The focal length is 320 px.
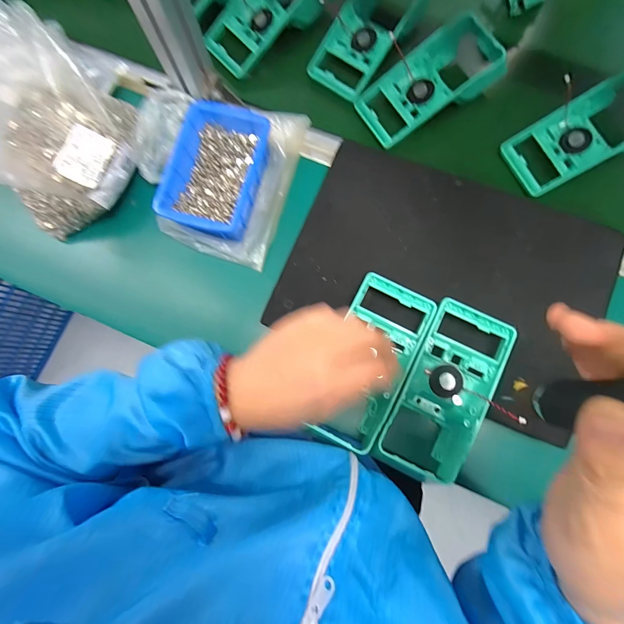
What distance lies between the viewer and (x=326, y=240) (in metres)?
0.367

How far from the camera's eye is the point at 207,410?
0.250 m

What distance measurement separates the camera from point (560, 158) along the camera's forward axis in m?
0.391

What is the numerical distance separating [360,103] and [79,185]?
35.9cm

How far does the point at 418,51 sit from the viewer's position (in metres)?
0.408

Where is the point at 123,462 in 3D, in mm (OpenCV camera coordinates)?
(-163, 130, 274)

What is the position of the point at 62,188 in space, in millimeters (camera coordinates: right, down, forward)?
(-284, -140, 361)

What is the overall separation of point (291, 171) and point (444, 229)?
0.202 meters

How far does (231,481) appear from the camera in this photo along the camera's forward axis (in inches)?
12.42

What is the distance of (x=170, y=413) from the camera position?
23.4cm

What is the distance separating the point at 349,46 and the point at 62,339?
49.89 inches

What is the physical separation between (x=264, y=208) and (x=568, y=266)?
35.4cm

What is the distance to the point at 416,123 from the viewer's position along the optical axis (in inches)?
15.88

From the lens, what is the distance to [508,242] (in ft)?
1.185

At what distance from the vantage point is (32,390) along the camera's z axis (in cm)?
28.4

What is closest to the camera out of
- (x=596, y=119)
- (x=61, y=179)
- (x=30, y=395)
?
(x=30, y=395)

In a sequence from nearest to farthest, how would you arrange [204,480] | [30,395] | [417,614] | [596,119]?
[417,614], [30,395], [204,480], [596,119]

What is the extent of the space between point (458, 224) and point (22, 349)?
1292 mm

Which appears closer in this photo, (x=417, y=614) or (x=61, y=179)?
(x=417, y=614)

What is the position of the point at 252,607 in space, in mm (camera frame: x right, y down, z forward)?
(-36, 179, 192)

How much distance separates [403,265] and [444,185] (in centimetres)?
10.8

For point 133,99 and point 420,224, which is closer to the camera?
point 420,224

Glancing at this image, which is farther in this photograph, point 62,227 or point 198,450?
point 62,227
